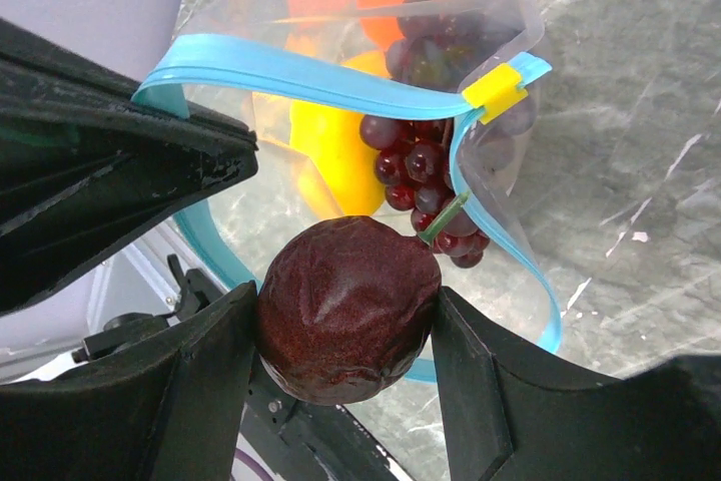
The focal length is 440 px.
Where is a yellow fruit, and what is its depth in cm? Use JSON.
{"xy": [325, 125], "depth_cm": 23.9}
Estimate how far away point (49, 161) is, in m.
0.102
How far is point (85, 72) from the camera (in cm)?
10.3
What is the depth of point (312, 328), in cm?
11.5
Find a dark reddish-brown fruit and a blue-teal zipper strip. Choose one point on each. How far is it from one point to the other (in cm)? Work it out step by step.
Dark reddish-brown fruit: pixel (342, 308), depth ≈ 11.5 cm
Blue-teal zipper strip: pixel (210, 59), depth ≈ 10.2 cm
Difference across the image ≈ 6.8 cm
Depth difference = 11.5 - 10.2 = 1.3 cm
Distance = sqrt(difference across the image^2 + depth difference^2) = sqrt(6.8^2 + 1.3^2) = 6.9 cm
